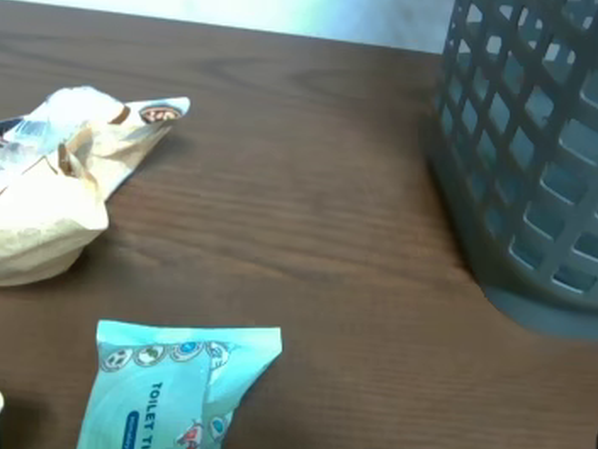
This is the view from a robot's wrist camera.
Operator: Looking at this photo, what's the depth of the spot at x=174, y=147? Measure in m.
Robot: 0.395
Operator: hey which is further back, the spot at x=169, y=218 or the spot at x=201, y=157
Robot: spot at x=201, y=157
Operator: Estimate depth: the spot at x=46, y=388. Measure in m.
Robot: 0.238
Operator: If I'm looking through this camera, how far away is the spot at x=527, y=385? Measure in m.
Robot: 0.291
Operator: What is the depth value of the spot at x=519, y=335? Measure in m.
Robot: 0.316
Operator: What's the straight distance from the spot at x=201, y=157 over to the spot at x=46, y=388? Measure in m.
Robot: 0.201
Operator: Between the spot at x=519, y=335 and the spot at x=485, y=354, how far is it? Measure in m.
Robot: 0.028
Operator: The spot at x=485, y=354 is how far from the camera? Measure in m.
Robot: 0.301
